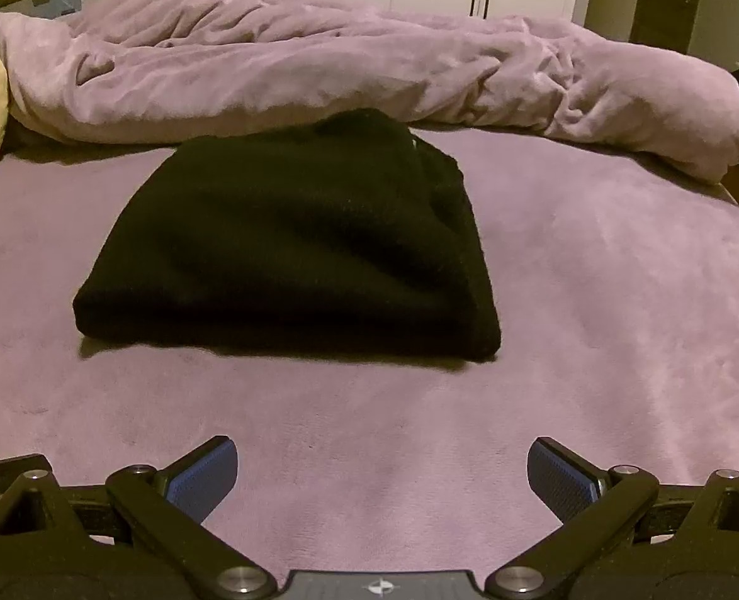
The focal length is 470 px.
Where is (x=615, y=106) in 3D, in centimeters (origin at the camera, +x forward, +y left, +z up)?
(56.3, -34.7, 28.3)

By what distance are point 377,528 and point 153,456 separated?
13.0cm

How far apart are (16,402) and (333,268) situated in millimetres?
241

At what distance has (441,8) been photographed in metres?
1.810

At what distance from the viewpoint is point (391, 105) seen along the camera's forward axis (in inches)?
23.97

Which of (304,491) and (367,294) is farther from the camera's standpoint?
(367,294)

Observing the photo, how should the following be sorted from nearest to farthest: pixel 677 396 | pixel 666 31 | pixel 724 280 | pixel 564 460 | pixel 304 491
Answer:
pixel 564 460
pixel 304 491
pixel 677 396
pixel 724 280
pixel 666 31

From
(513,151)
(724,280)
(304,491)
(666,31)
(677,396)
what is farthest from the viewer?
(666,31)

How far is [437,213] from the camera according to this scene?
0.326 meters

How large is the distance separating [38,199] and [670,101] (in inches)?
33.67

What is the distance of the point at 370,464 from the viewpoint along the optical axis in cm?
23.9

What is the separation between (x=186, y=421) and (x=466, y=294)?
184 mm

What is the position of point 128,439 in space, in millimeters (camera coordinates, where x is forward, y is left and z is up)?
(240, 142, -79)

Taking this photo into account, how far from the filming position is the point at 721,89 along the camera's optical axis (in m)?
0.506

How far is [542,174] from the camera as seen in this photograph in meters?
0.528

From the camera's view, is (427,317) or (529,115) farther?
(529,115)

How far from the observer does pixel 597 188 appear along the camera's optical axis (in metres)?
0.505

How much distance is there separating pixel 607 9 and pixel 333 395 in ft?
13.515

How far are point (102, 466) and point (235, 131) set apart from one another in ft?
1.596

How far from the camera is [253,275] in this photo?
0.925ft

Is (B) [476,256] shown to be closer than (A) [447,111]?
Yes

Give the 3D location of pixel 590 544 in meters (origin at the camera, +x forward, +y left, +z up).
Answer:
(0.060, -0.035, -0.038)

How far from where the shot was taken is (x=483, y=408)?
270 millimetres
